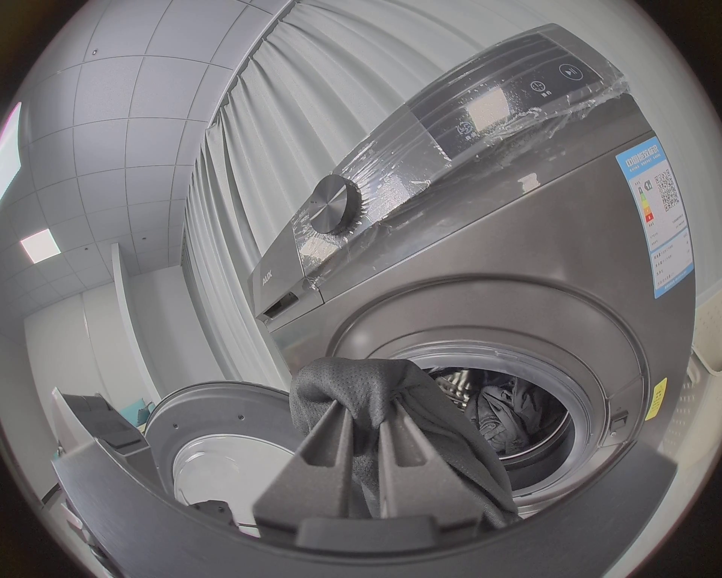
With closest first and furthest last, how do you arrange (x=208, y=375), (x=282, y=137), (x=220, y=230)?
(x=282, y=137), (x=220, y=230), (x=208, y=375)

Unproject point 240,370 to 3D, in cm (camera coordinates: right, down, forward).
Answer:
(-123.3, 84.0, 170.7)

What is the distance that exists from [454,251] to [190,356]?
4236 mm

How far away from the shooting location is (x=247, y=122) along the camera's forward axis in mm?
1016

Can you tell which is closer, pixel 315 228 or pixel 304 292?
pixel 315 228

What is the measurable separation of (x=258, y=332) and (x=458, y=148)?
1.418 metres

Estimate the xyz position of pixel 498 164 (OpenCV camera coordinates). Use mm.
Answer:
(97, -88, 106)

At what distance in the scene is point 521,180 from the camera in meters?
0.102

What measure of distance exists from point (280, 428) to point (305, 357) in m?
0.129

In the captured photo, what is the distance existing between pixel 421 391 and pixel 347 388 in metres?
0.036

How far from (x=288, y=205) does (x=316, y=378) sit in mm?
1040

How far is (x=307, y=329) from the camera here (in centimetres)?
29.1

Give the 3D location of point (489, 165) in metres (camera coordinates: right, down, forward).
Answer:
(0.091, -0.088, 0.110)

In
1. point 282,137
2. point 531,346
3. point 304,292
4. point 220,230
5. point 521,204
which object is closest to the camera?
point 521,204

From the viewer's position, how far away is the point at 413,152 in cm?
13.8

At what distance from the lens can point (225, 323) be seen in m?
1.597

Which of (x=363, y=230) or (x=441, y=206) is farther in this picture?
(x=363, y=230)

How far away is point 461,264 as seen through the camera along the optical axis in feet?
0.483

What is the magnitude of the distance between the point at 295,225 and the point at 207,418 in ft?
1.101

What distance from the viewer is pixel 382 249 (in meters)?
0.180

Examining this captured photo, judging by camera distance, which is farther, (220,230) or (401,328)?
(220,230)

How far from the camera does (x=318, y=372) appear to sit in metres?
0.084

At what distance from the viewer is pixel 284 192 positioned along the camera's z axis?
0.934 meters
